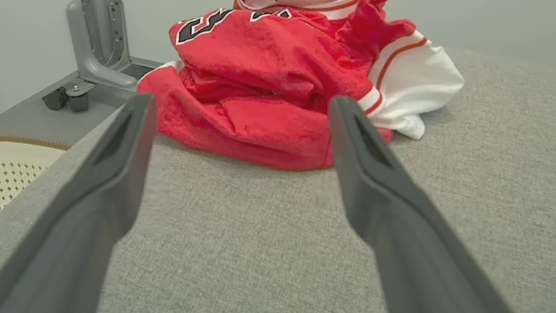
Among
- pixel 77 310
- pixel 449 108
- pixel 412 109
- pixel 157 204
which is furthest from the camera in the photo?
pixel 449 108

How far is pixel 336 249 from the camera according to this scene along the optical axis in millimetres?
276

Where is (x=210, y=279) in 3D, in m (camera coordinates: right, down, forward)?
(-0.040, 0.070, 0.260)

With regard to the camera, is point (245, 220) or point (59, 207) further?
point (245, 220)

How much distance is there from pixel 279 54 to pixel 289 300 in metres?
0.155

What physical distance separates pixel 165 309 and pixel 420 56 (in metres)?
0.246

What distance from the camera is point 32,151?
2.225ft

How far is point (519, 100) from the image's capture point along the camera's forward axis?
1.335 ft

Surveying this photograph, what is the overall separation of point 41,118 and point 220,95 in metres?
0.839

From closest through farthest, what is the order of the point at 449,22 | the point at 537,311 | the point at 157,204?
the point at 537,311 < the point at 157,204 < the point at 449,22

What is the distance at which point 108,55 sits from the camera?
1059mm

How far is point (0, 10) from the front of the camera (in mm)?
742

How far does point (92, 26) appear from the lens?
98.5cm

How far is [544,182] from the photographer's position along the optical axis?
0.321 m

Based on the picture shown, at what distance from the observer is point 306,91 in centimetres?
30.0

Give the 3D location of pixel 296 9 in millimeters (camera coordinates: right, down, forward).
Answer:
(17, -133, 378)

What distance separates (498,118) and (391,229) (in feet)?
1.136

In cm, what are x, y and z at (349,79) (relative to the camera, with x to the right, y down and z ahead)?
(5.1, -5.6, 31.3)

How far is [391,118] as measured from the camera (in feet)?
1.096

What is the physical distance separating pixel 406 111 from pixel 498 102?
113 millimetres

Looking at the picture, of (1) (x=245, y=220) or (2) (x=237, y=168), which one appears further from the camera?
(2) (x=237, y=168)

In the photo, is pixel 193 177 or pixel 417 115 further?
pixel 417 115

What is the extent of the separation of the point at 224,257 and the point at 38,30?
0.817 m
